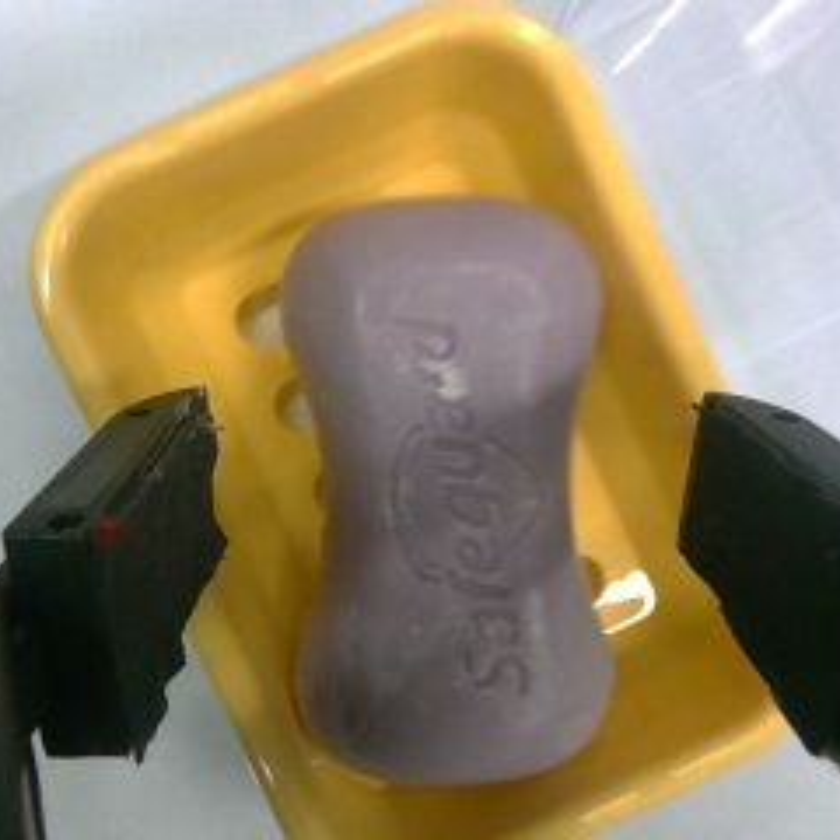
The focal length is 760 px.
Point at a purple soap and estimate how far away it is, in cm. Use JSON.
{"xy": [439, 288], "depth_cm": 10.5}
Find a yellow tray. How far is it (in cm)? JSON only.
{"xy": [439, 110], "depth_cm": 13.1}
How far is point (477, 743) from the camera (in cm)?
11.0
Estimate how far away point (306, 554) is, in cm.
14.3
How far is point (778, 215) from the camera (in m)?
0.153
